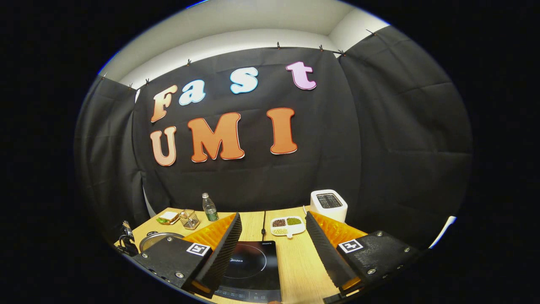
In camera coordinates, point <347, 172> has a depth of 812 millimeters.
In the real scene, point <341, 135> and point <227, 175> are separated by 788 millimeters, point to point.
Point <227, 175> appears at a camera distance of 803 millimeters.
The estimated depth of point <341, 135> from the camera is 791 millimeters.
The real-world distance between point <348, 176> and point <284, 71> is approximately 927 millimeters.
The photo places point <284, 71> at a depth of 748 millimeters.
Between point <183, 158> and point <328, 163>, the distance is 958 millimeters.
